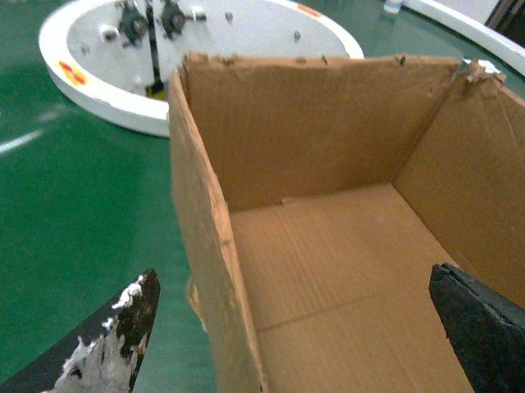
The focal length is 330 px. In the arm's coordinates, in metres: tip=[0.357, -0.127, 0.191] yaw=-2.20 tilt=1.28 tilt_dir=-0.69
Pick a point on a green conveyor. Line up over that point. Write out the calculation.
Green conveyor: pixel (75, 205)
Spot straight below the gripper: below the image
Error right in the image ≈ -0.200 m
Error up in the image ≈ 0.215 m
Image right, in the arm's axes = (cos(yaw), sin(yaw)) = (cos(-2.20), sin(-2.20)) = (-0.589, -0.808)
Image up, in the arm's axes = (-sin(yaw), cos(yaw)) = (0.808, -0.589)
Move = error right × image right + error up × image up = -0.200 × (-0.589, -0.808) + 0.215 × (0.808, -0.589) = (0.292, 0.035) m
Goal = tip + move = (0.357, -0.127) + (0.292, 0.035) = (0.649, -0.092) m
Length of the move = √(0.292² + 0.035²) = 0.294 m
Lined up before the move (within 0.02 m)? 0.294 ≥ 0.02, so no
